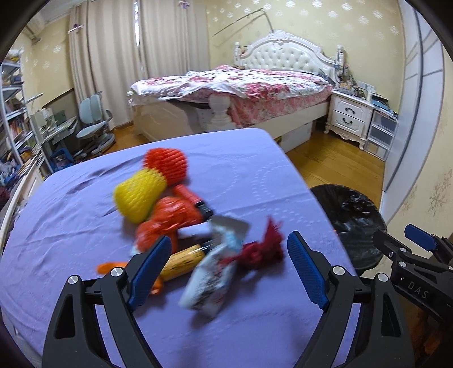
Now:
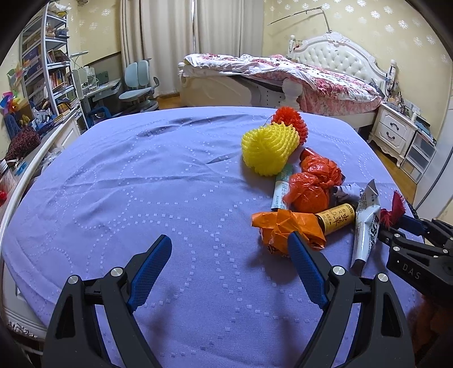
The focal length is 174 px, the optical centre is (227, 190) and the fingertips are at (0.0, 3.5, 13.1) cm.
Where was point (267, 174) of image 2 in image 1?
[136, 221]
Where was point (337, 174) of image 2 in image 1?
[182, 216]
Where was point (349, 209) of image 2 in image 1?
[194, 252]
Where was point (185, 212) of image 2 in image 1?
[84, 260]
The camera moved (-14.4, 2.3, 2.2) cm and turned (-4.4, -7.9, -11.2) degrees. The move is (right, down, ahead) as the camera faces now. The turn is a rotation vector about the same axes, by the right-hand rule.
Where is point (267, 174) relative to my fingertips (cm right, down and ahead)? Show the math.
Same point in image 1: (136, 221)
Lens distortion: too large to triangulate
Estimated depth ≈ 20.3 cm
Right of the camera = (x − centre x) × depth ÷ focal length = (267 − 227) × 20.3 ÷ 174 = 4.7 cm
Down from the camera = (y − centre y) × depth ÷ focal length = (174 − 190) × 20.3 ÷ 174 = -1.9 cm
Offset = (right, down, depth) − fingertips = (4.7, -1.9, 20.3) − (0.0, 3.5, 13.1) = (4.7, -5.4, 7.2) cm
Between the fingers? no
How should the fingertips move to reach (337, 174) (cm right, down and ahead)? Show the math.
Same point in image 1: (182, 216)
Lens distortion: too large to triangulate
Estimated depth ≈ 16.4 cm
Right of the camera ≈ 12.1 cm
Down from the camera ≈ -1.7 cm
Offset = (right, down, depth) − fingertips = (12.1, -1.7, 16.4) − (0.0, 3.5, 13.1) = (12.1, -5.2, 3.3) cm
Between the fingers? no
